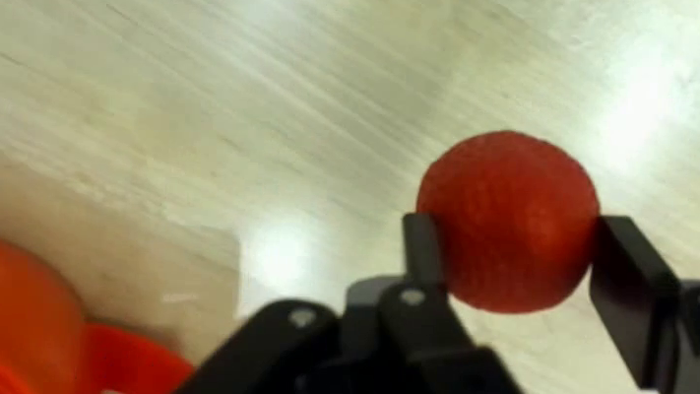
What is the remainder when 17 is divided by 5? The remainder is 2
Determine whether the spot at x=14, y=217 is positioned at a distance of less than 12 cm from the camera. No
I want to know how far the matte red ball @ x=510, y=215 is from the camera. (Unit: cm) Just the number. 15.4
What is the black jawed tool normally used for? It is normally used to pick up and hold objects.
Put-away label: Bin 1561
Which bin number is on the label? The label says bin 1561.
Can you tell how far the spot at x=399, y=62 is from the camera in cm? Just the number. 23.4
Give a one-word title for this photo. Grasp
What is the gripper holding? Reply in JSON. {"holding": "red ball"}
